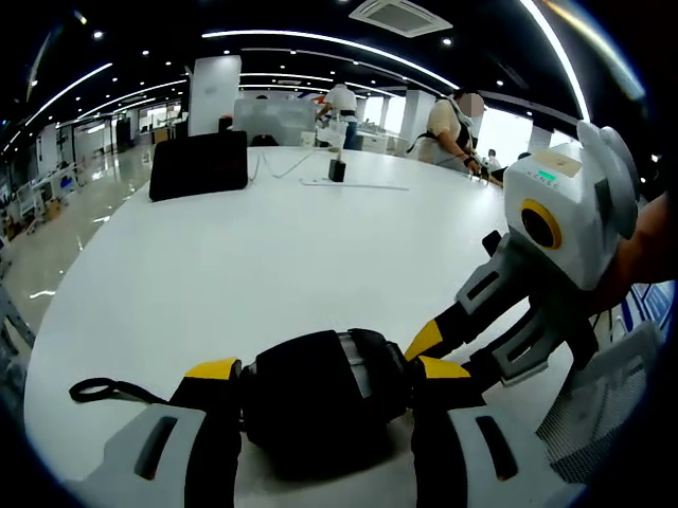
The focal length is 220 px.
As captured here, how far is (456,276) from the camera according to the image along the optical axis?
295mm

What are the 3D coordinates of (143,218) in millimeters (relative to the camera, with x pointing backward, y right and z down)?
(-311, -368, -76)

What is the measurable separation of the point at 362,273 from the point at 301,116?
1.149m

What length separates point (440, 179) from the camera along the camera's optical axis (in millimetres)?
926

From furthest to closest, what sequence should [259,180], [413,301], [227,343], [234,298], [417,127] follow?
[417,127]
[259,180]
[413,301]
[234,298]
[227,343]

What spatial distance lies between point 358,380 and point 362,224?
327 mm

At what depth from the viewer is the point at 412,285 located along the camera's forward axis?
26.9 cm

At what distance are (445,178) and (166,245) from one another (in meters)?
1.144

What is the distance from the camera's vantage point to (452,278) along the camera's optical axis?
0.290 meters

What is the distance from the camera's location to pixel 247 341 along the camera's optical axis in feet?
0.575

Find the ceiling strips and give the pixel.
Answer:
[277,32]

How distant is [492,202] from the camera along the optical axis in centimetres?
79.5

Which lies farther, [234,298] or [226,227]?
[226,227]

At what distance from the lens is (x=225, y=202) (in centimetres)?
39.1

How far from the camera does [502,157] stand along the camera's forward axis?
3.806m

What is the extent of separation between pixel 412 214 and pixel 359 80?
246.43 inches

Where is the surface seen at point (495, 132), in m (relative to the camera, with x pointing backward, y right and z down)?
(-3.783, 3.901, -3.045)

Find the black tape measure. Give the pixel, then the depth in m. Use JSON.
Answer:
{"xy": [319, 397], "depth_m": 0.072}

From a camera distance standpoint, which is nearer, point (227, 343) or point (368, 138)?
point (227, 343)
